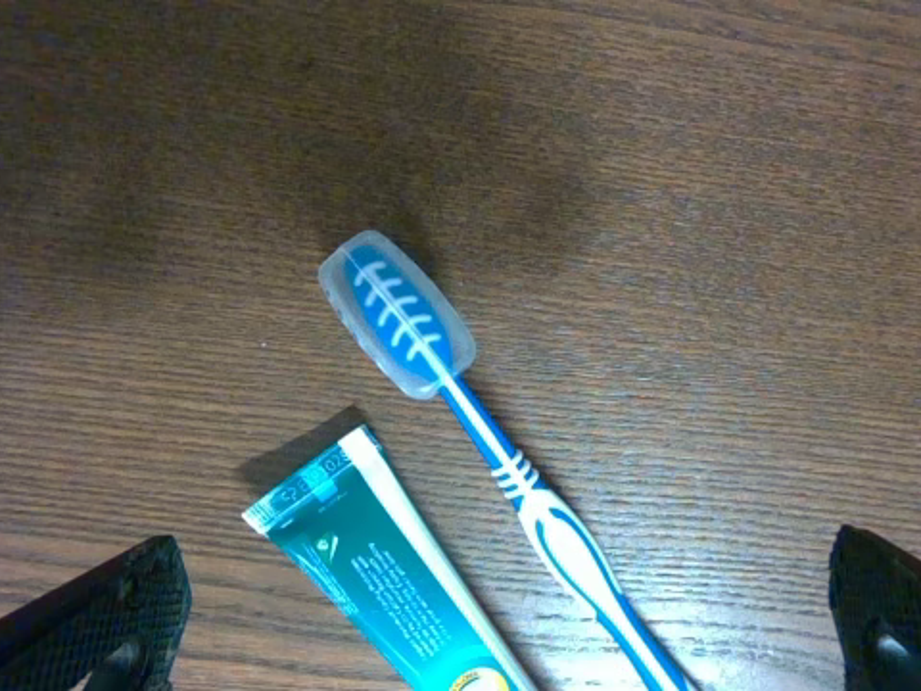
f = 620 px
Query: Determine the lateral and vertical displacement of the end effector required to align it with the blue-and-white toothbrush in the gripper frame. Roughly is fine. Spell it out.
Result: Left by two centimetres; up by two centimetres.
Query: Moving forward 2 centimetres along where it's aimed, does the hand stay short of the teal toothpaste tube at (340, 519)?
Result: Yep.
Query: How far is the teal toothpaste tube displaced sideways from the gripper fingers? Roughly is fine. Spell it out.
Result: Left by three centimetres.
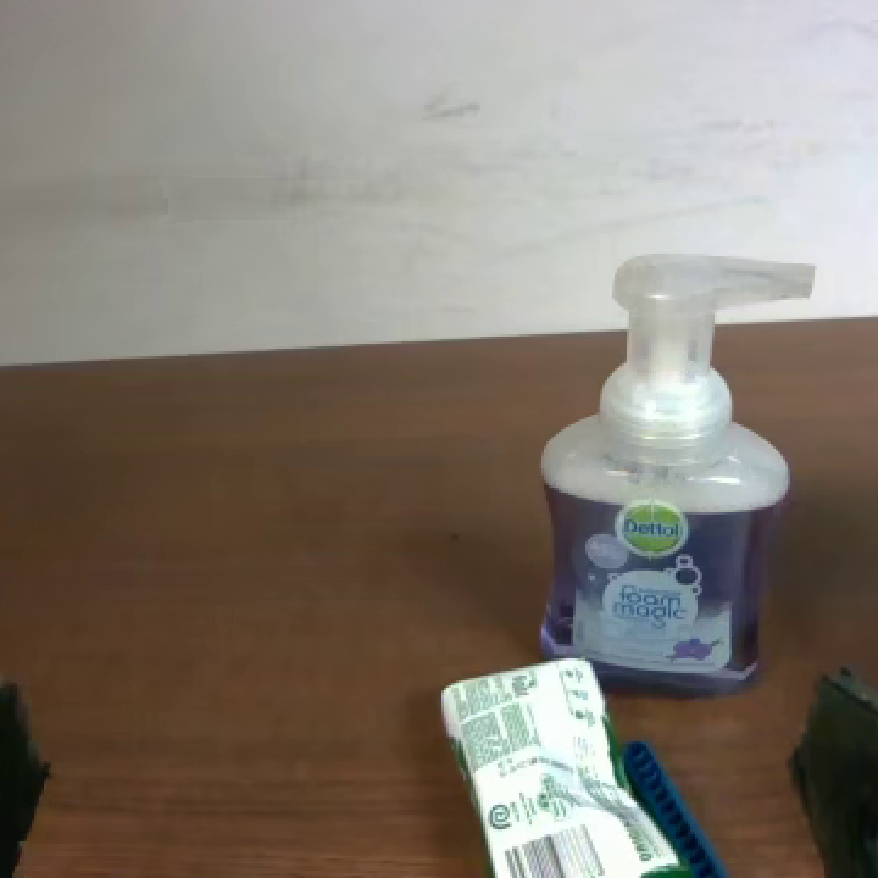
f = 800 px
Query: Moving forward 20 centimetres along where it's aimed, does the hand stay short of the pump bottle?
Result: Nope.
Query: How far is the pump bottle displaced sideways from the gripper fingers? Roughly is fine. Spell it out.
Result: Right by eight centimetres.
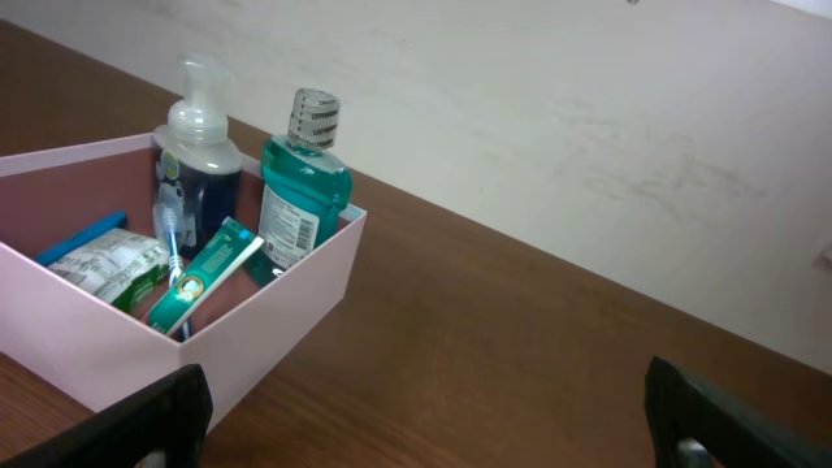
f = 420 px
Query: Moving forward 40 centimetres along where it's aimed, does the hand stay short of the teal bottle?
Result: Nope.
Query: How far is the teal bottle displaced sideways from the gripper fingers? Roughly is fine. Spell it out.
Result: Left by eight centimetres.
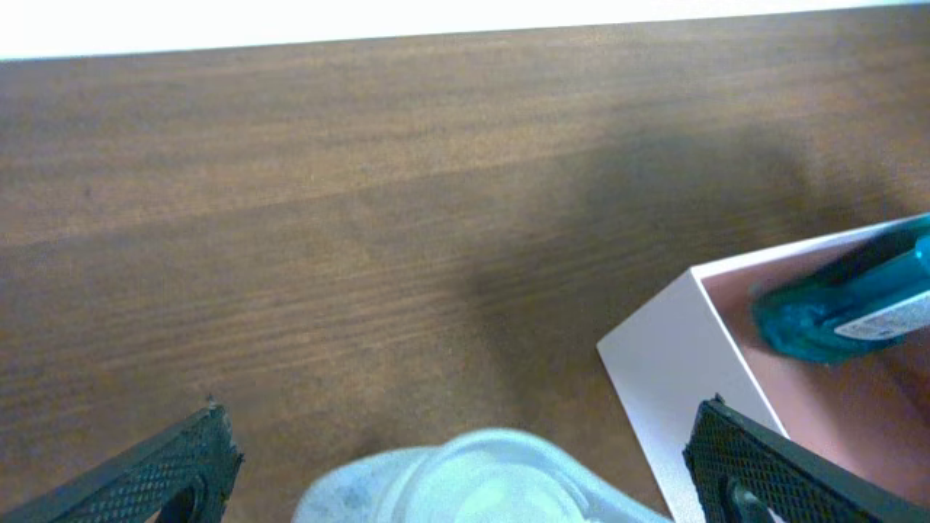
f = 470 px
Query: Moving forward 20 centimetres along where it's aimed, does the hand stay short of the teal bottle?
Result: Nope.
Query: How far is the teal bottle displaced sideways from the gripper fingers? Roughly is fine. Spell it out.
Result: Right by twenty centimetres.
